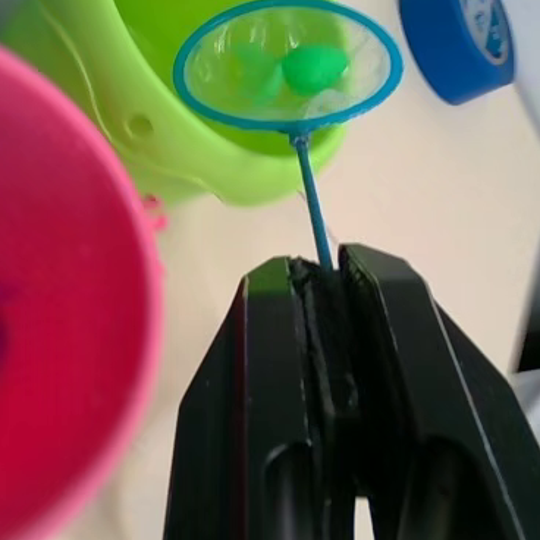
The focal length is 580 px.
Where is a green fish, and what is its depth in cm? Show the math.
Position in the image: (311, 69)
Opposite edges: (287, 80), (344, 51)
Size in the image = √((344 - 287)² + (80 - 51)²) = 64 px
Real size ≈ 2.1 cm
Depth = focal length · real size / size in the image = 580 · 2.1 / 64 = 19.0 cm
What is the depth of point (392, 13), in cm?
47.0
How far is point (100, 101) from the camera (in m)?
0.17
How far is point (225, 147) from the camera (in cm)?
16.1
